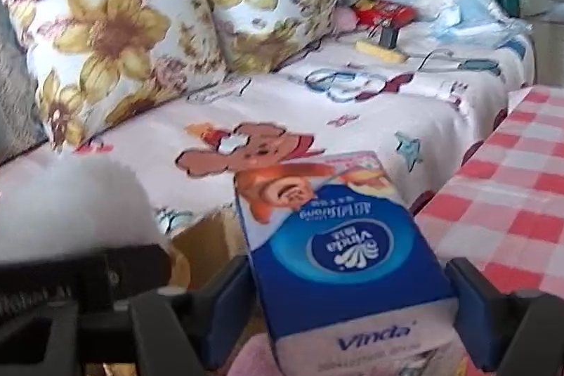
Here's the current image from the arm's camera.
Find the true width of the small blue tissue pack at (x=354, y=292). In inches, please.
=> That'd be about 1.7 in.
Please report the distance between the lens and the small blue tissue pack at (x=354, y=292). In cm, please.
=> I'd say 11.5 cm.
